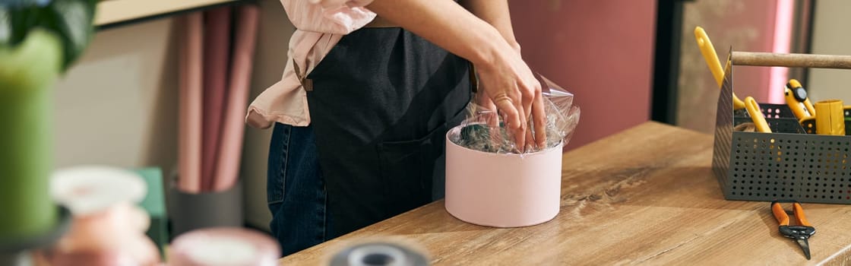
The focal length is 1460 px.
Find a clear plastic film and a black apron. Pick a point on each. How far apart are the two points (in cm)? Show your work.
Clear plastic film: at (502, 139), depth ≈ 225.6 cm
Black apron: at (384, 123), depth ≈ 241.8 cm
Gap across the image ≈ 18.8 cm
Depth gap = 241.8 - 225.6 = 16.2 cm
Distance = √(gap across the image² + depth gap²) = √(18.8² + 16.2²) = 24.8 cm
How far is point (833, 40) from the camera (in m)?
3.613
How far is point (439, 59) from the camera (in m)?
2.472
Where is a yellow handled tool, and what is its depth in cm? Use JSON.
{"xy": [714, 62], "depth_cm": 253.9}
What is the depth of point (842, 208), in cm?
235.5
